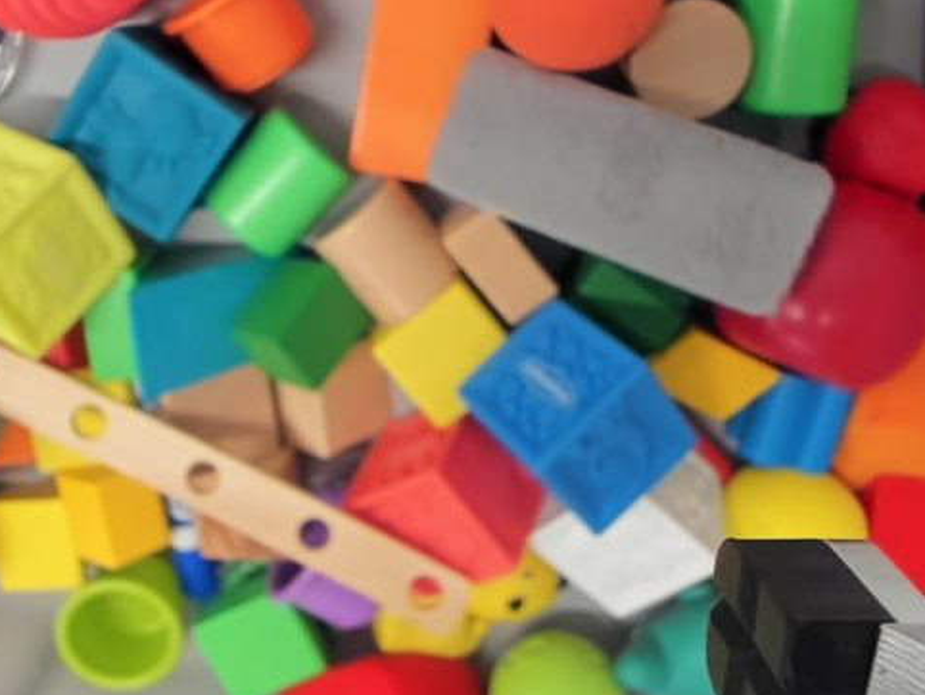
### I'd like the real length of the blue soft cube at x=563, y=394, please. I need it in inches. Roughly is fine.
3

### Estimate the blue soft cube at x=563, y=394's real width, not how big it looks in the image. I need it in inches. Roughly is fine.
2

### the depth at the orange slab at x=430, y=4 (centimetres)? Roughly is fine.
36

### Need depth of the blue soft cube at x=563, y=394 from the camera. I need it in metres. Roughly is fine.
0.34

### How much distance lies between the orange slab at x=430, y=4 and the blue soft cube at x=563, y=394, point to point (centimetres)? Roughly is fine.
15

